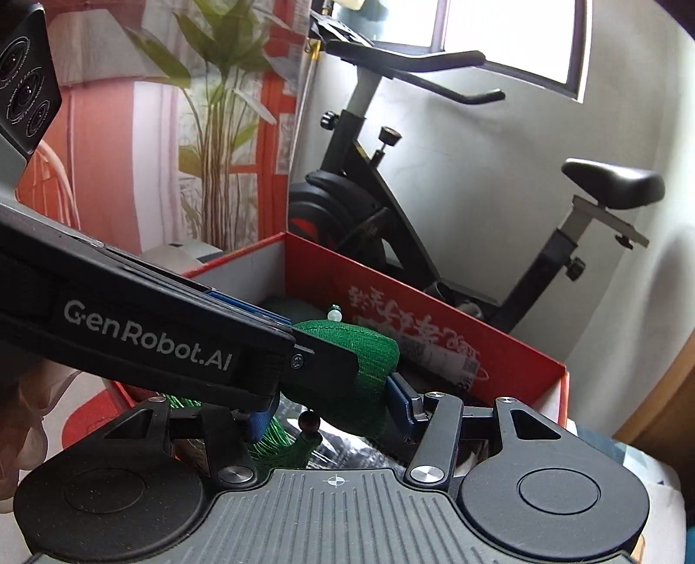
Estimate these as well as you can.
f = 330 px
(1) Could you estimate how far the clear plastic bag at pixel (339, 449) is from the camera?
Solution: ~0.208 m.
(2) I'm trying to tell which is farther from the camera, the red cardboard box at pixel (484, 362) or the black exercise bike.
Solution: The black exercise bike.
